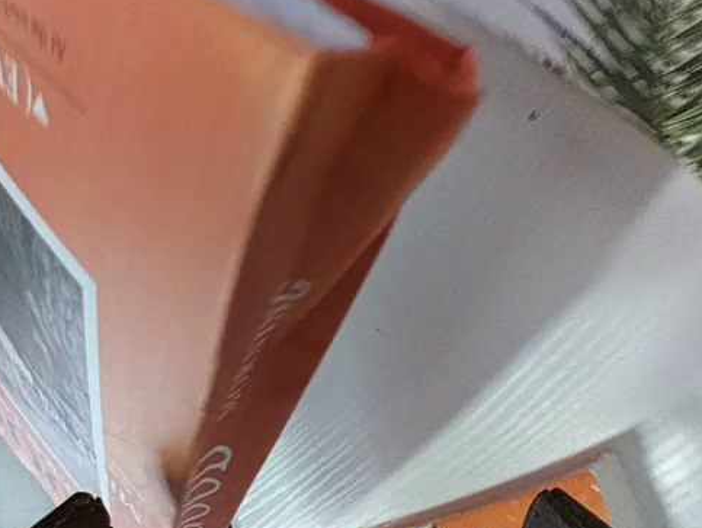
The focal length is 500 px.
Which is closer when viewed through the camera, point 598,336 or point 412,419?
point 598,336

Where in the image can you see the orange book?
(144, 198)

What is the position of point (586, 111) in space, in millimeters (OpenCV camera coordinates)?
(84, -54, 160)

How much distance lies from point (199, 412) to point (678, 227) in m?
0.14

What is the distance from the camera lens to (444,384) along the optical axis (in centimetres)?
20.1

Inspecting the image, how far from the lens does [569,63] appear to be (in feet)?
0.41

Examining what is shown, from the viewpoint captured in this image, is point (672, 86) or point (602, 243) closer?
point (672, 86)

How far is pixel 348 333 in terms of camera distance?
246 millimetres

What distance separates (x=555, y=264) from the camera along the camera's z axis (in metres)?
0.17

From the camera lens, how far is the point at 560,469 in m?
0.16

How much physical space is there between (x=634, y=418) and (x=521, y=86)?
128 millimetres

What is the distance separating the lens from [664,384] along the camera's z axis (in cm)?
13.4

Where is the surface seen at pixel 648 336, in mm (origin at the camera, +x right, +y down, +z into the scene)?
(95, 23, 140)

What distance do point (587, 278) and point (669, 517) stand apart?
0.281ft

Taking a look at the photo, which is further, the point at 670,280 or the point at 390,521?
the point at 390,521

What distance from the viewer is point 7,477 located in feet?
5.52

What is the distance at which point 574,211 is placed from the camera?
0.536 ft

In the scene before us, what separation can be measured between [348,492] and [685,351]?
175mm
